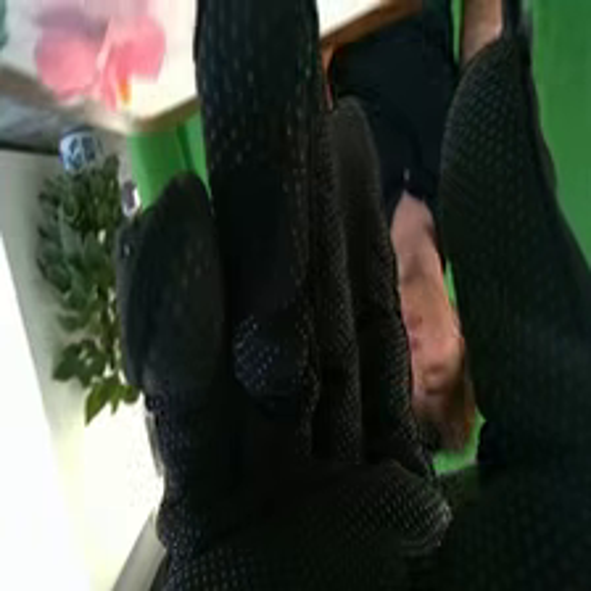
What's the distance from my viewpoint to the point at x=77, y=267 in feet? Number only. 8.3
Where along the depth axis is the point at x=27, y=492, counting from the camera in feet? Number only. 7.8
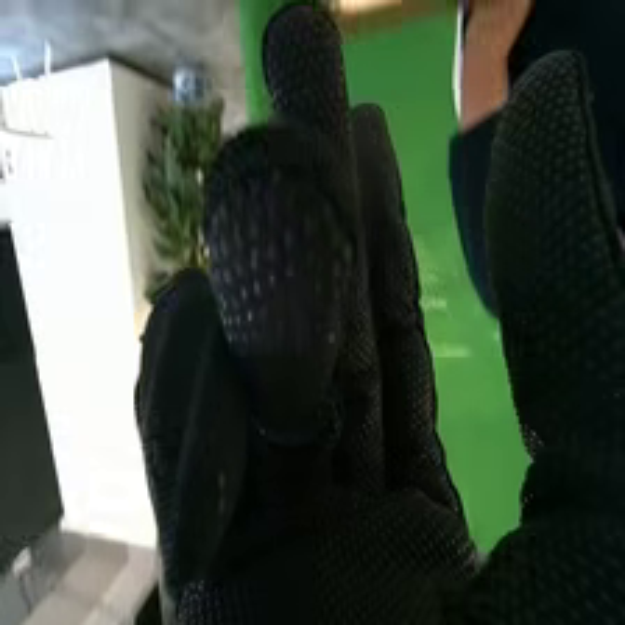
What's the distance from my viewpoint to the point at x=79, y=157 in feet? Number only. 8.2
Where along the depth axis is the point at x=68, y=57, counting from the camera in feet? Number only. 7.6
